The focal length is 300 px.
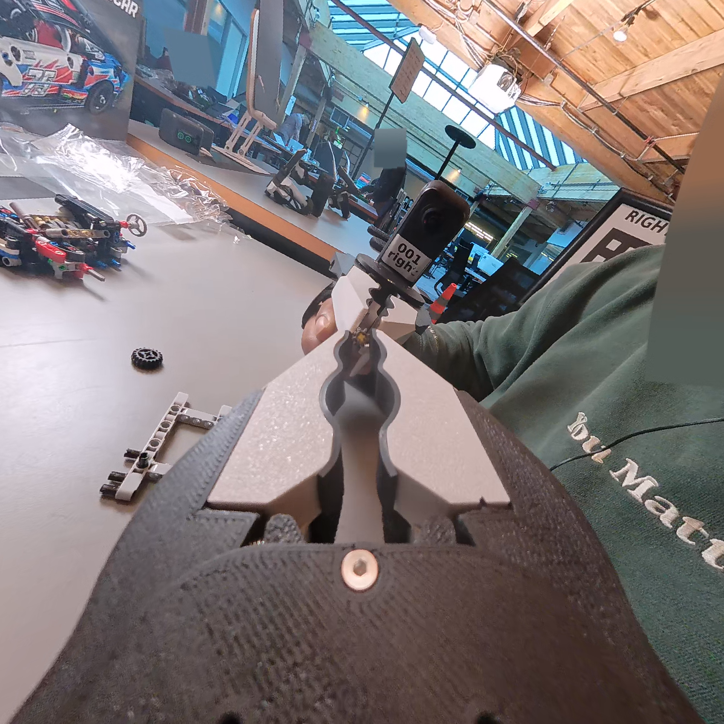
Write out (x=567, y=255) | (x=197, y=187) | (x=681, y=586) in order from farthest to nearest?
1. (x=567, y=255)
2. (x=197, y=187)
3. (x=681, y=586)

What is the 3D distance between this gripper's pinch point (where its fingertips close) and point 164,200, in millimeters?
498

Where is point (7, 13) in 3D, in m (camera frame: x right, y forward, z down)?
(-0.407, 0.349, -0.400)

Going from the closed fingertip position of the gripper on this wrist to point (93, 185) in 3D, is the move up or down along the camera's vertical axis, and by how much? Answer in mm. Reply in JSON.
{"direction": "up", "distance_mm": 215}

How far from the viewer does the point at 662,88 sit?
3.449 m

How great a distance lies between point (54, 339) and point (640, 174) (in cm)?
668.1

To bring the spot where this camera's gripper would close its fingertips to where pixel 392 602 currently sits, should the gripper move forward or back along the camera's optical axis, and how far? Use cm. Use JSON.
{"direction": "back", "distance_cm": 10.6}

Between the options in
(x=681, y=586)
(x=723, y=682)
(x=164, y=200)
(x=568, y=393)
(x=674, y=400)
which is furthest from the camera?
(x=164, y=200)

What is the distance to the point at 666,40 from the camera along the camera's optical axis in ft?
9.831

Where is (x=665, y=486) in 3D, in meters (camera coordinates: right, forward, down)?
(0.164, 0.164, 0.067)

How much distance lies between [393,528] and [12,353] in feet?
0.938

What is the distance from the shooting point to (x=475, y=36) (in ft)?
12.934

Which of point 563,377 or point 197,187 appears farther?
point 197,187

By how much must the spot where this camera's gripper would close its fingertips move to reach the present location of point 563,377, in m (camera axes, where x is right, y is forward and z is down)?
(0.181, 0.121, 0.028)

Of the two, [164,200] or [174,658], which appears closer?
[174,658]

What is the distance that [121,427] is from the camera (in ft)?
0.651

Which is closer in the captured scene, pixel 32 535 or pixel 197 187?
pixel 32 535

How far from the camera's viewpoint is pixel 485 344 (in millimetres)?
416

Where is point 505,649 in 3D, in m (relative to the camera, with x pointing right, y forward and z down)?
(0.020, 0.042, 0.040)

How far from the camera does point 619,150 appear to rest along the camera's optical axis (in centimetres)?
425.3

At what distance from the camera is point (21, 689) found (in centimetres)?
10.8

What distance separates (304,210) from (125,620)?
89.2 cm

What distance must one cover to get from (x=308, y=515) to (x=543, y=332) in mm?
347

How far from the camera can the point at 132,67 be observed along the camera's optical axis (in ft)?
1.594

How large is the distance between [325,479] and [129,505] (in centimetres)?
16.2

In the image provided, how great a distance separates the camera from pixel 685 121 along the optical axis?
3.704 m

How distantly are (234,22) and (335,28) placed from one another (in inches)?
63.76
